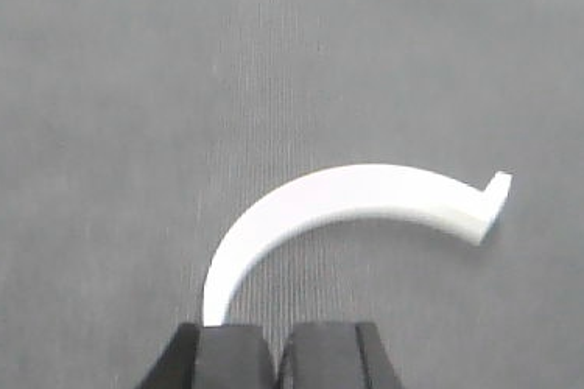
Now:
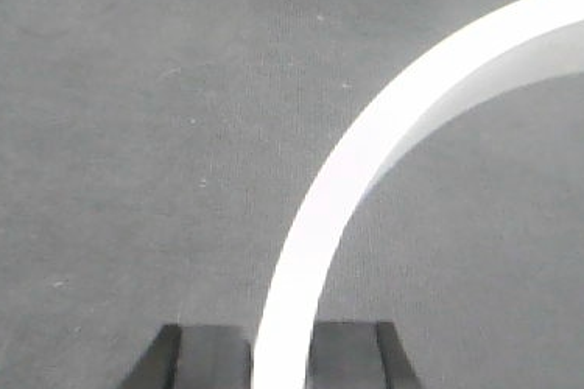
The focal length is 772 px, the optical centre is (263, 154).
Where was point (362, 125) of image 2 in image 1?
moved
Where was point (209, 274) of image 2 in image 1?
[230, 160]
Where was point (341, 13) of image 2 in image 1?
out of view
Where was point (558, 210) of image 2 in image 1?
out of view
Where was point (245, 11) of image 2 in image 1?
out of view
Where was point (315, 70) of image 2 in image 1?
out of view
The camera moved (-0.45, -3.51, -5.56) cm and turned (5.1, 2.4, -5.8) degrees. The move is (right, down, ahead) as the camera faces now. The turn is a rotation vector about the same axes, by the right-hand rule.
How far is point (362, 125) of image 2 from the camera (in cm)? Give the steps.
In image 1: it moved, so can't triangulate
Depth ≈ 13.9 cm
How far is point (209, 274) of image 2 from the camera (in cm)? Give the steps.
In image 1: (230, 160)
Lens distortion: small
With the camera's turn undone = (230, 160) rotated by (-5.1, -2.4, 5.8) degrees = (193, 224)
Disparity in y = 224 − 274 = -50 px
Pixels from centre = 224 − 154 = 70 px
Depth = (focal length × move down − pixels from centre × move ahead) / disparity = (772 × (-3.51) − 70 × (-5.56)) / (-50) = (-2709.72 − (-389.2)) / (-50) = -2320.52 / (-50) = 46.4 cm
